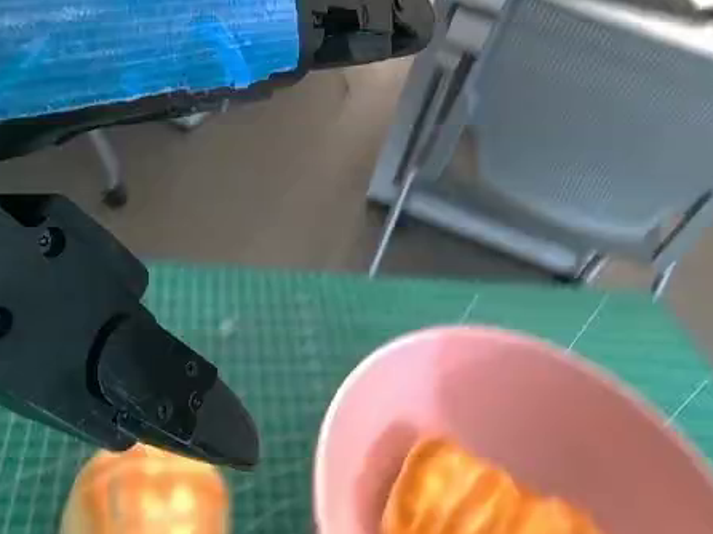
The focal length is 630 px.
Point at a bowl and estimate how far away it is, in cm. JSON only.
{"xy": [499, 384], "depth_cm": 33.5}
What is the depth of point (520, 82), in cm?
88.1
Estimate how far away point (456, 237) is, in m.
1.440
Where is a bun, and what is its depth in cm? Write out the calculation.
Position in the image: (147, 506)
Opposite edges: (67, 501), (229, 501)
Size in pixels = 229 − 67 = 162 px
Actual size ≈ 7.0 cm
Distance = focal length × actual size ÷ size in pixels = 630 × 7.0 ÷ 162 = 27.2 cm
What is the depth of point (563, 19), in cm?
81.1
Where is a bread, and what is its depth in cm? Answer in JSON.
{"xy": [483, 512], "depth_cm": 28.0}
